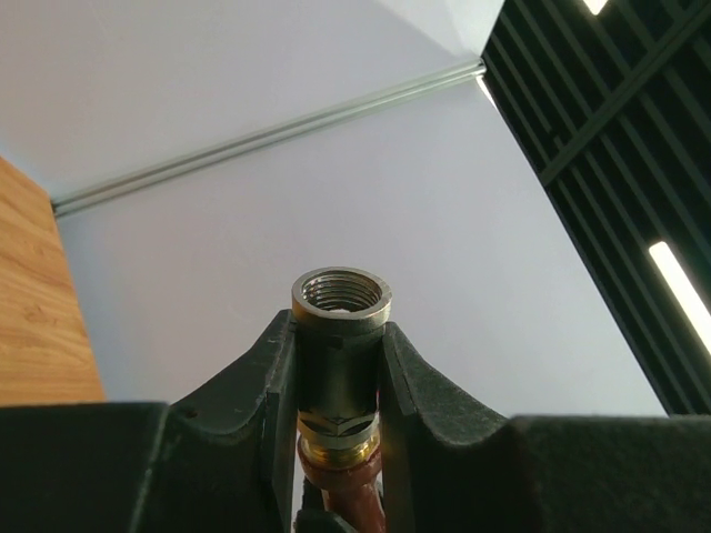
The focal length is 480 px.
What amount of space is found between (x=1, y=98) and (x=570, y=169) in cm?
260.2

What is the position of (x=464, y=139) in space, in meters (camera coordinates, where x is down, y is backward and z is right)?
(-0.273, -1.036, 0.234)

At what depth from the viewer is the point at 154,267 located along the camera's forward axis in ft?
3.028

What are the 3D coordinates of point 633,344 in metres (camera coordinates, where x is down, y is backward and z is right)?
(0.432, -2.654, 1.530)

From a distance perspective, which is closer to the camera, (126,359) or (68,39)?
(68,39)

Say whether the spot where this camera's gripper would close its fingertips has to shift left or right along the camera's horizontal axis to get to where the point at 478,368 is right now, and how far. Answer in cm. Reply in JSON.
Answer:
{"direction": "right", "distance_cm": 23.5}

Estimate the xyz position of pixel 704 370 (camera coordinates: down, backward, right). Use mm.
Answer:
(488, -2260, 1638)

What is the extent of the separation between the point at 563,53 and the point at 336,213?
6.763 feet

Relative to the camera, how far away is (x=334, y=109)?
40.11 inches

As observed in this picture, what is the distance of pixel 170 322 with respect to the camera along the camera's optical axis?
895mm

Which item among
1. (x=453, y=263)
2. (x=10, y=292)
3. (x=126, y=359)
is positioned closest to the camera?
(x=10, y=292)

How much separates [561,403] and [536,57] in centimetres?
229.1

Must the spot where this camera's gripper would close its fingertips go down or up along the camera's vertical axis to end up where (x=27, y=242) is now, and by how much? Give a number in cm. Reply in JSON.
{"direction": "up", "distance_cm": 5.6}

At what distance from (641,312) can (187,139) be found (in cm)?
247.0

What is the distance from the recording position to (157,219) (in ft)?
3.120

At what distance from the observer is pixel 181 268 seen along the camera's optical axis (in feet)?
3.041

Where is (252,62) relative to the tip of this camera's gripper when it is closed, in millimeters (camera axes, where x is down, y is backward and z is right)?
(-363, -655, -169)

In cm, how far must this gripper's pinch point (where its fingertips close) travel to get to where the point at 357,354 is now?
2.5

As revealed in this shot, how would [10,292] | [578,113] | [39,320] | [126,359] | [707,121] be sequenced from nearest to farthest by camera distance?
[10,292]
[39,320]
[126,359]
[707,121]
[578,113]

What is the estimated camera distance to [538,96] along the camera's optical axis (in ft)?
8.888

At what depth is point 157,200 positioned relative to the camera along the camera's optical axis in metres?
0.962

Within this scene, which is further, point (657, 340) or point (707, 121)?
point (657, 340)

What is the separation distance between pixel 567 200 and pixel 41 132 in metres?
2.636

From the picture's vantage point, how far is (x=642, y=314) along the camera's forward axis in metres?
2.512

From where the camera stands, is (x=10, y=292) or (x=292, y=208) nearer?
(x=10, y=292)

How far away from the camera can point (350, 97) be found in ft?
3.341

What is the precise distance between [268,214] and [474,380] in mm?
515
